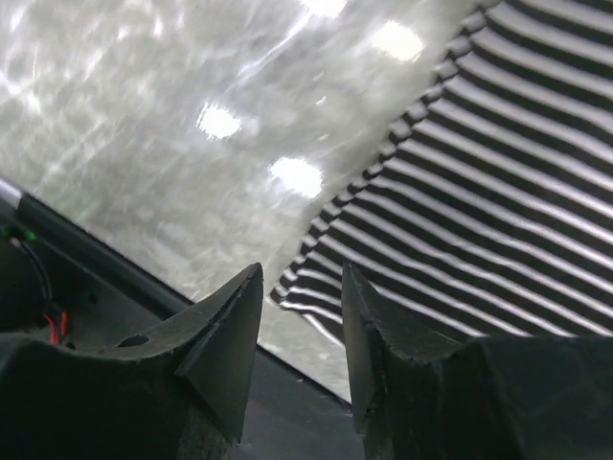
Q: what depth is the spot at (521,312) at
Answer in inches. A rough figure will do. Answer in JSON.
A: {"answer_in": 7}
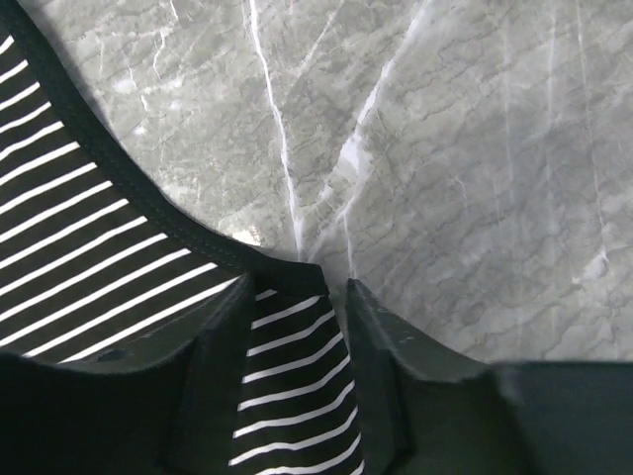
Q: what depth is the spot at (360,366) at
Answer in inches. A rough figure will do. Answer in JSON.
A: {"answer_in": 4}
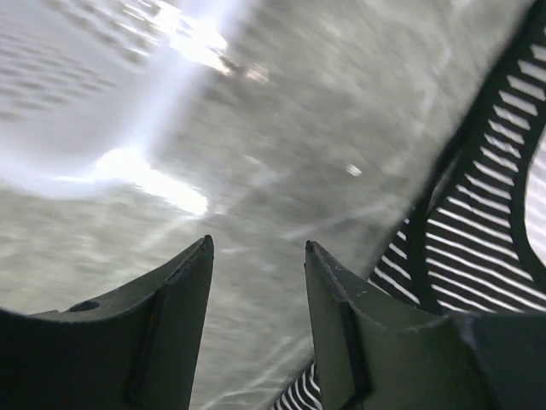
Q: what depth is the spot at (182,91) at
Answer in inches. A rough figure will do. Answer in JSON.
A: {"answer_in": 8}
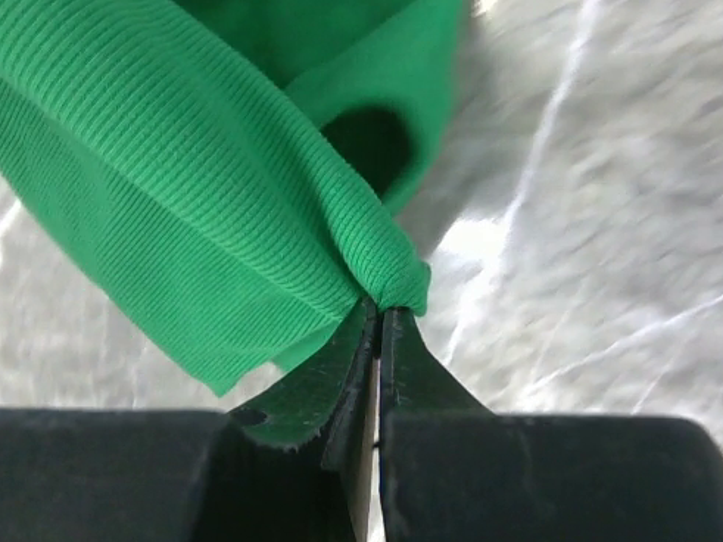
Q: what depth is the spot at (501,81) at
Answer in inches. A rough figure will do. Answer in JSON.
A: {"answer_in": 8}
